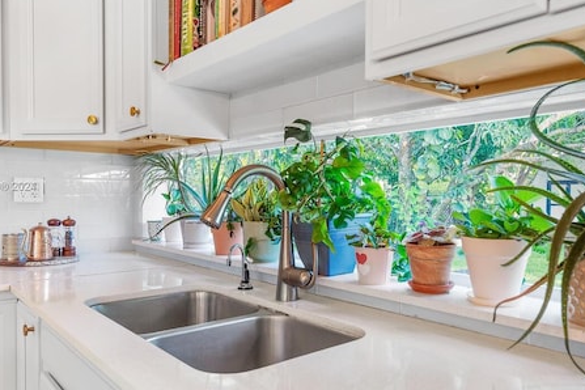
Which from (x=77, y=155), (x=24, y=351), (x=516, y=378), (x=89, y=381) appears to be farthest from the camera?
(x=77, y=155)

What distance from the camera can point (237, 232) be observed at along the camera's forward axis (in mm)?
1824

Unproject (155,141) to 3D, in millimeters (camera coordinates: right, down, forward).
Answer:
(-623, -241, 2054)

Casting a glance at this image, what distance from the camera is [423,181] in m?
1.41

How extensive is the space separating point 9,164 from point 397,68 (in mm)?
2104

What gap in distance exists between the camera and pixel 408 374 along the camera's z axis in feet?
2.67

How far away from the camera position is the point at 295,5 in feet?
3.79

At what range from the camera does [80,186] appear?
96.4 inches

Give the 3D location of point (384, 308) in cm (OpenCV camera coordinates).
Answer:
(25, 31, 126)

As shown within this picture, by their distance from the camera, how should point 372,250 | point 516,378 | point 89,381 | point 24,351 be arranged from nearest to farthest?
point 516,378 → point 89,381 → point 372,250 → point 24,351

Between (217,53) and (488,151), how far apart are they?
34.1 inches

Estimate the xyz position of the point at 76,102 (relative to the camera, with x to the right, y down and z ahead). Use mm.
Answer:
(-954, -408, 1998)

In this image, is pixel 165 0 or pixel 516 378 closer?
pixel 516 378

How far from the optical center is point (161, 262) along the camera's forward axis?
2142 mm

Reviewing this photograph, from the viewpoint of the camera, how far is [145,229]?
8.40 ft

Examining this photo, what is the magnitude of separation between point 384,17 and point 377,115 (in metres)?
0.48

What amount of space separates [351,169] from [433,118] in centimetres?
27

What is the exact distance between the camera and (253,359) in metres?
1.26

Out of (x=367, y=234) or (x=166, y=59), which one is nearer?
(x=367, y=234)

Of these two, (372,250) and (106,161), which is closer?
(372,250)

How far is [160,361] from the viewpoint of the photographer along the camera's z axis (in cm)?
87

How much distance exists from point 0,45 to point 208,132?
98 cm

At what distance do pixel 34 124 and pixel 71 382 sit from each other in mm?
1282
